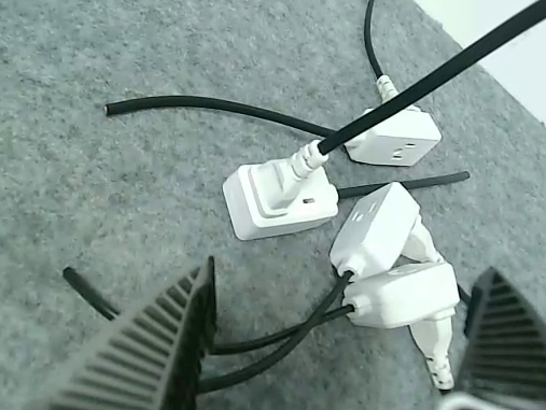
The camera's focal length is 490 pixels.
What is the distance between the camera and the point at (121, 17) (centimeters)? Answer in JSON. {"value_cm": 23.3}
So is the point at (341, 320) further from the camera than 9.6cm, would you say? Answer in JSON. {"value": true}
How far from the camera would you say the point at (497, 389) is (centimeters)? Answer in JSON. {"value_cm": 9.0}
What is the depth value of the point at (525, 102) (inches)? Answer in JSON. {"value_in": 16.3}
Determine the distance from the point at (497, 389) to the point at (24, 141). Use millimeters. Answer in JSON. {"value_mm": 176}
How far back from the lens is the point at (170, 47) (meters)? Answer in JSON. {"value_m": 0.241}
